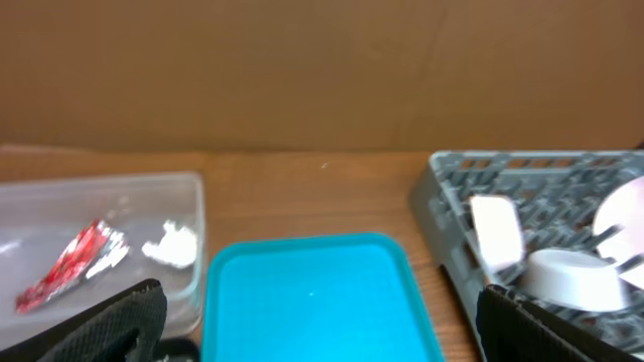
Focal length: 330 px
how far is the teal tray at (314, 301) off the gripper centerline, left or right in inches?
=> left 0.5 inches
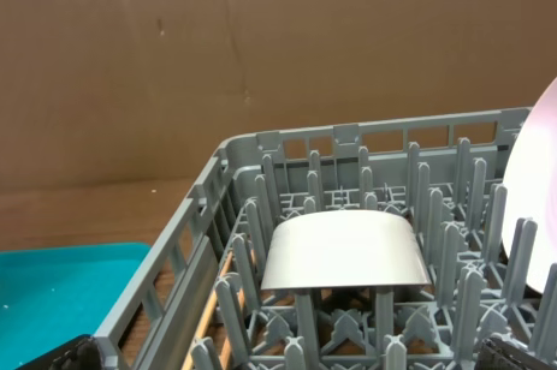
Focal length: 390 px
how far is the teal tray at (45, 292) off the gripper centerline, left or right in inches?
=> left 10.5 inches
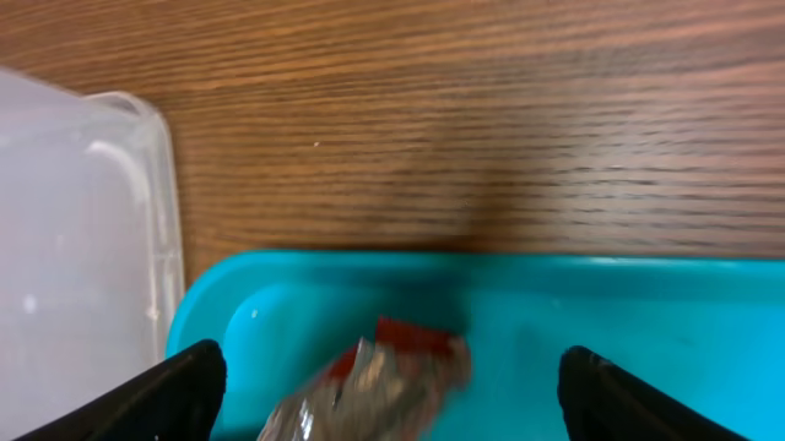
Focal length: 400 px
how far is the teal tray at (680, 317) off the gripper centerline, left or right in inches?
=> right 3.4 inches
